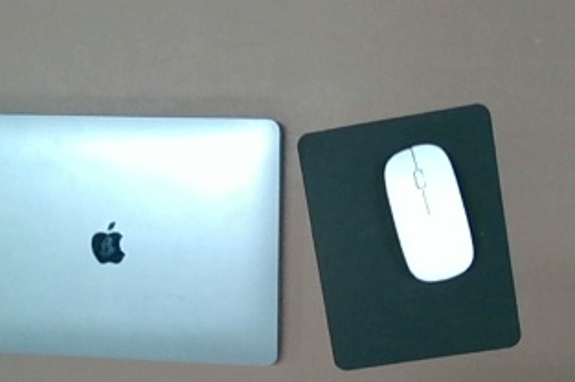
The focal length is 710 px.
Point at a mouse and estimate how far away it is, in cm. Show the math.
Pixel: (423, 191)
Opposite edges: (411, 146), (445, 279)
Span in pixels = √((445 − 411)² + (279 − 146)²) = 137 px
True span ≈ 11.5 cm
Distance from the camera = focal length × true span ÷ span in pixels = 710 × 11.5 ÷ 137 = 59.6 cm
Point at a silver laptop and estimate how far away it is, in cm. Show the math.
Pixel: (109, 237)
Opposite edges: (106, 356), (110, 117)
Span in pixels = √((110 − 106)² + (356 − 117)²) = 239 px
True span ≈ 21.1 cm
Distance from the camera = focal length × true span ÷ span in pixels = 710 × 21.1 ÷ 239 = 62.7 cm
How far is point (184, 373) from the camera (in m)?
0.64
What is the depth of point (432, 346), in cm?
62.5
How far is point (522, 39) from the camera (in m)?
0.58
